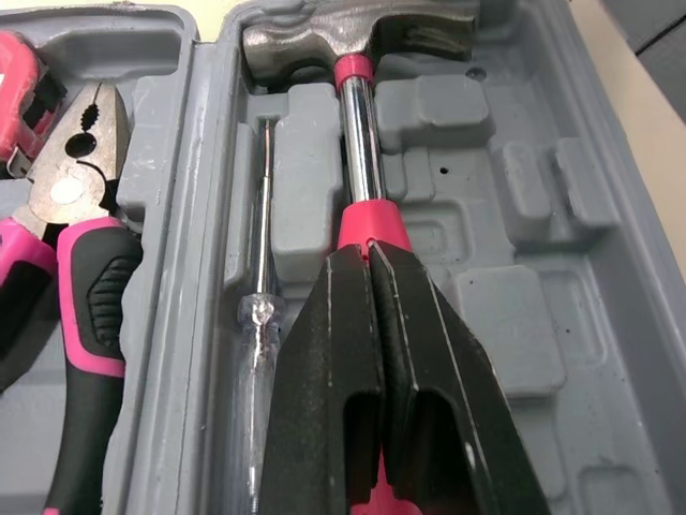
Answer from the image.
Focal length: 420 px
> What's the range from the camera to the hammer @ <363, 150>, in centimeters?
roughly 11.9 centimeters
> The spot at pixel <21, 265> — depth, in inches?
roughly 4.2 inches
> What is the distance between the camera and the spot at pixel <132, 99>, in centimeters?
roughly 14.3 centimeters
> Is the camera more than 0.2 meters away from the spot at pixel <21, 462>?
no
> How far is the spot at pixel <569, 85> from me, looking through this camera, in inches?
roughly 4.9 inches
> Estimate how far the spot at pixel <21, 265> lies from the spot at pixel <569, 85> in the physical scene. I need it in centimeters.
roughly 16.2 centimeters
